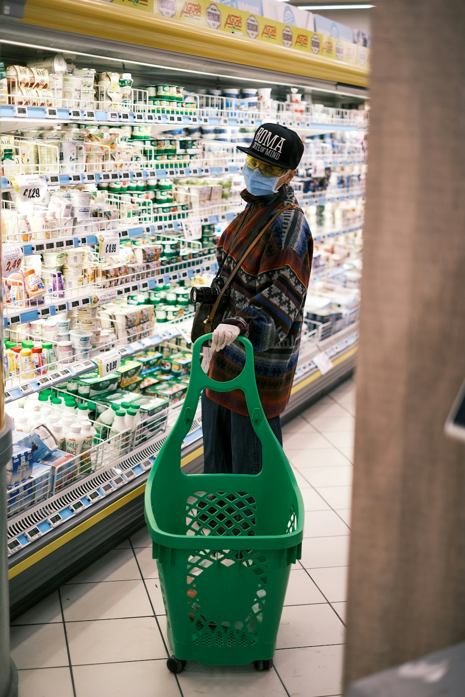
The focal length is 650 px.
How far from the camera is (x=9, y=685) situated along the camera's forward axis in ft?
6.74

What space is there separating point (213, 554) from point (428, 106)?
176cm

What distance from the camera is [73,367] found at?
9.50 ft

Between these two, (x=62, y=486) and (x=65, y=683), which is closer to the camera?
(x=65, y=683)

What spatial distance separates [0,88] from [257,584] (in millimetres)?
2016

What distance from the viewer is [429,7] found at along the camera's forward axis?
0.61 meters

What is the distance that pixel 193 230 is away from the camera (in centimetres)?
360

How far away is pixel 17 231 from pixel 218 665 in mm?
1812

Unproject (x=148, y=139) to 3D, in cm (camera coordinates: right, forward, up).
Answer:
(-44, 344, 111)

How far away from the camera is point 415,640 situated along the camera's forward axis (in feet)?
2.39

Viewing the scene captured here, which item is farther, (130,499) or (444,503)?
(130,499)

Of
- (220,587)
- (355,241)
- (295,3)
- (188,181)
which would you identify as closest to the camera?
(220,587)

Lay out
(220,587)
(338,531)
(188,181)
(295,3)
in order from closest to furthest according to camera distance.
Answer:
1. (220,587)
2. (338,531)
3. (188,181)
4. (295,3)

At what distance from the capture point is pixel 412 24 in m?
0.61

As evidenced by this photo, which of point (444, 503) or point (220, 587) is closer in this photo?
point (444, 503)

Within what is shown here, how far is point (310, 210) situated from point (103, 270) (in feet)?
9.07

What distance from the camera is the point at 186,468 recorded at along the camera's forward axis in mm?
3430

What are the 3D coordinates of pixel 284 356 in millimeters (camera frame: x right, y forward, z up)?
(198, 2480, -31)

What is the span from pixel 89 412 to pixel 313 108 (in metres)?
2.93

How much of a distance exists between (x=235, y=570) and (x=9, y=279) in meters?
1.44

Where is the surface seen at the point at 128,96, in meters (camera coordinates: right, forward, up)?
(-0.50, 3.11, 1.21)

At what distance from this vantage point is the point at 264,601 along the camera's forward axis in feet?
7.00

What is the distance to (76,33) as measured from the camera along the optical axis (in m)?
2.38
